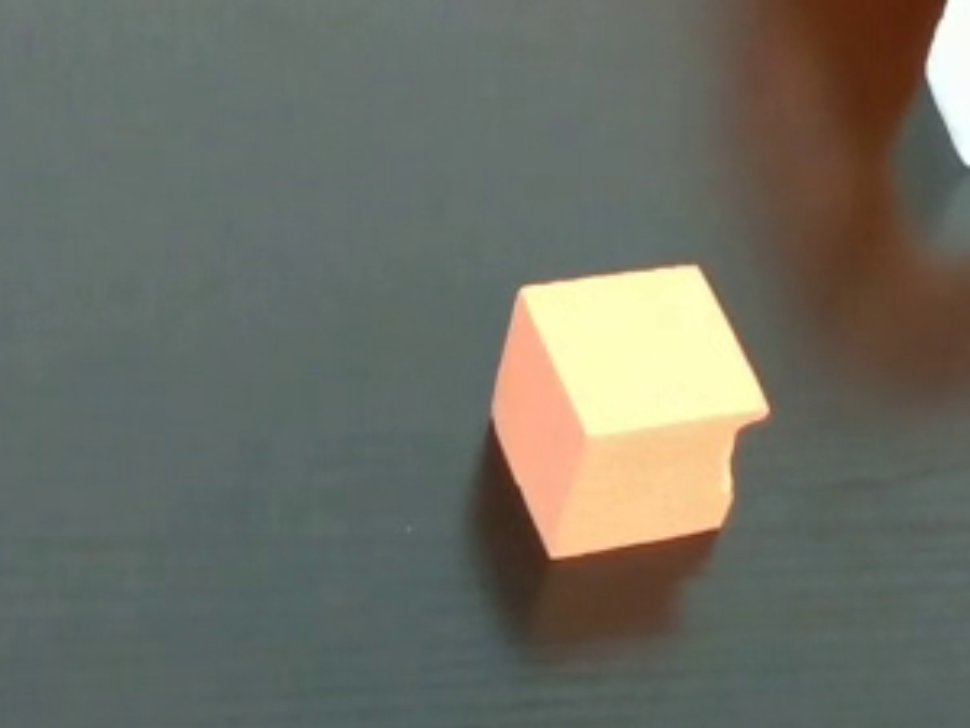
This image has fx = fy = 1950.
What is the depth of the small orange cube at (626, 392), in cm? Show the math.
Actual span ~ 5.1 cm
Edges: (605, 276), (653, 540)
Span in the image = sqrt((653 - 605)**2 + (540 - 276)**2) = 268 px
Depth = focal length * actual span / span in the image = 1950 * 5.1 / 268 = 37.1 cm
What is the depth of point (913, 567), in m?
0.39
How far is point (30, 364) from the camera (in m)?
0.38
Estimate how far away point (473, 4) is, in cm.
46.9
